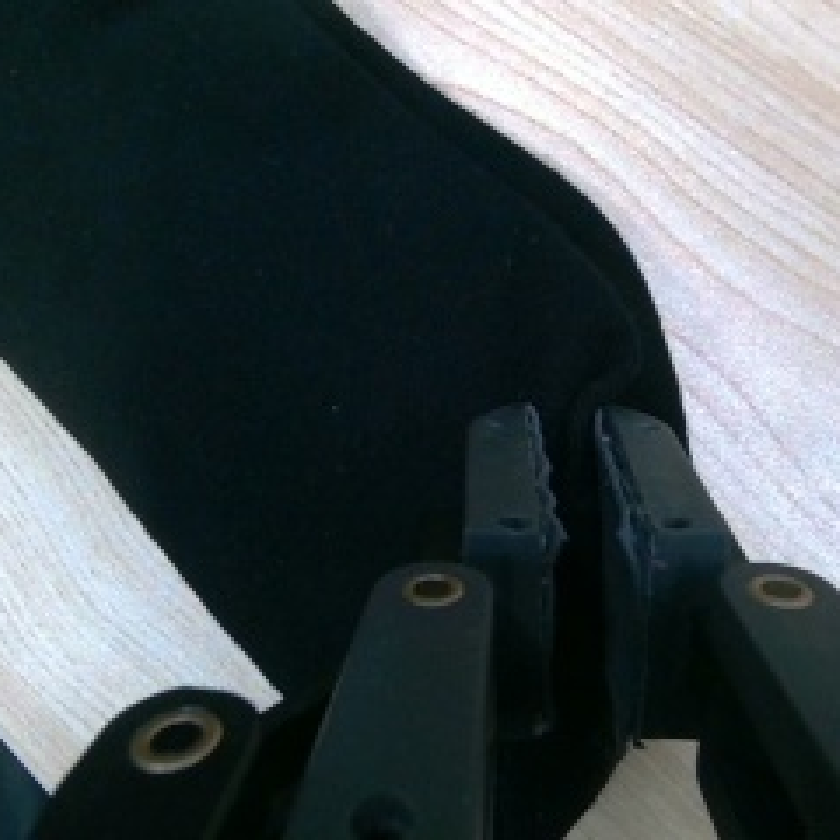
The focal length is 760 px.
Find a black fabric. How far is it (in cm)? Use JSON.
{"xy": [274, 271], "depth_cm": 12.6}
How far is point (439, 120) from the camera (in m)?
0.127
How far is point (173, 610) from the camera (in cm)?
12.7
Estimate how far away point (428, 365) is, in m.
0.119
